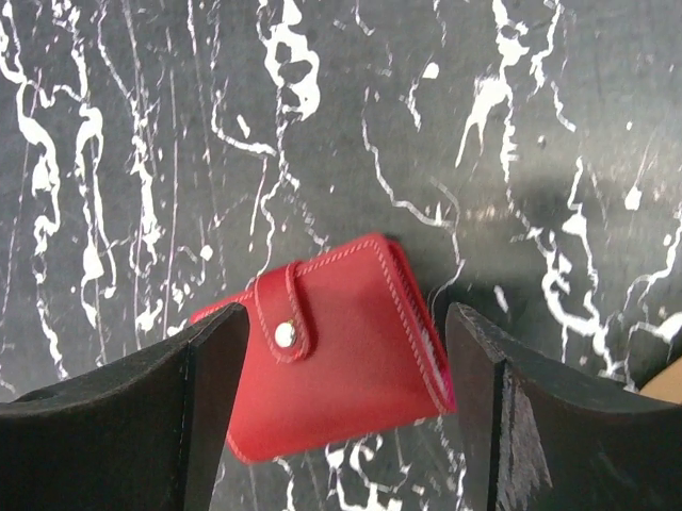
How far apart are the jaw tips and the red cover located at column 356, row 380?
Roughly 47mm.
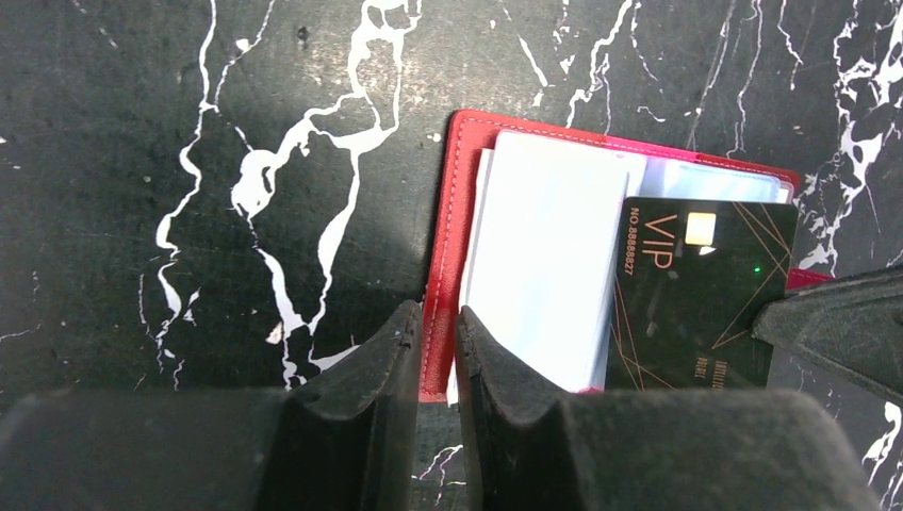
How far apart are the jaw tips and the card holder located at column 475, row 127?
Roughly 62mm.
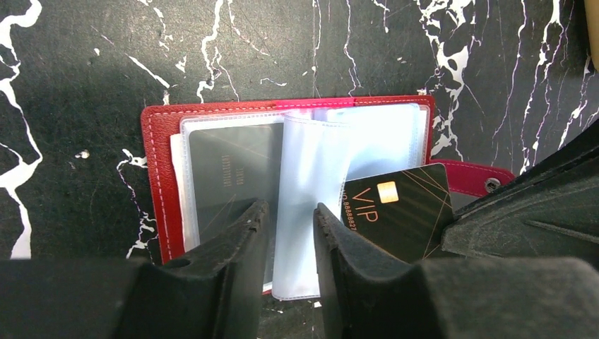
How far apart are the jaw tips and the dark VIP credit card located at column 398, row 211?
Roughly 53mm.
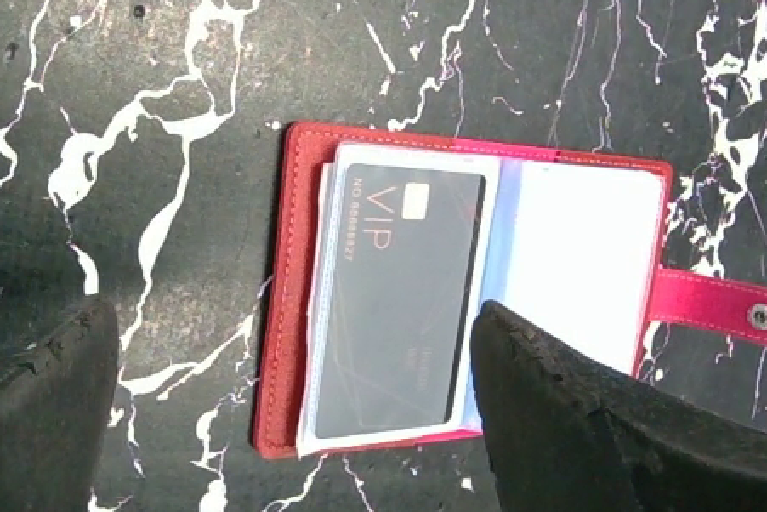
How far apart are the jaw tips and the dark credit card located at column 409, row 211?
Roughly 87mm.
